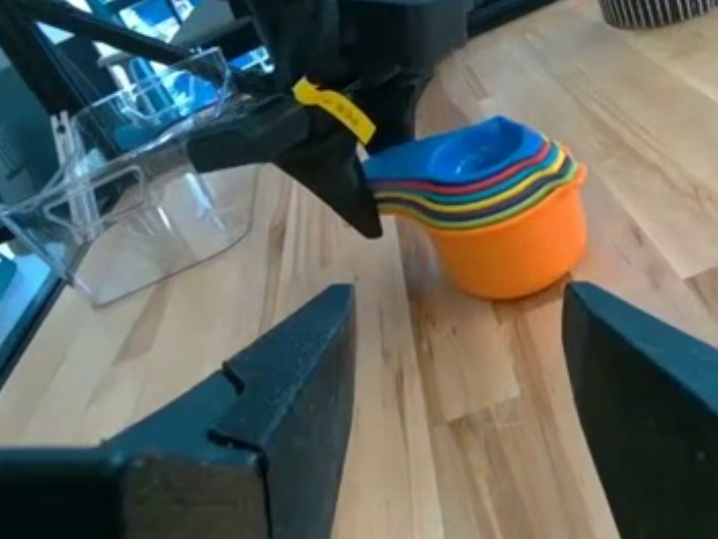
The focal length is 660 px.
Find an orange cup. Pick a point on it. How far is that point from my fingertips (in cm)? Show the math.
Where the fingertips would meet: at (469, 311), depth ≈ 10.9 cm
Orange cup: at (507, 257), depth ≈ 32.6 cm
Forward = object depth - fingertip depth = 32.6 - 10.9 = 21.7 cm
Right of the fingertips ≈ 4.0 cm
Down from the fingertips ≈ 1.0 cm
Distance = √(forward² + right² + down²) = √(21.7² + 4.0² + 1.0²) = 22.1 cm
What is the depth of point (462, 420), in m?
0.291
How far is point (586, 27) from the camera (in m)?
0.619
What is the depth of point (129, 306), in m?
0.516
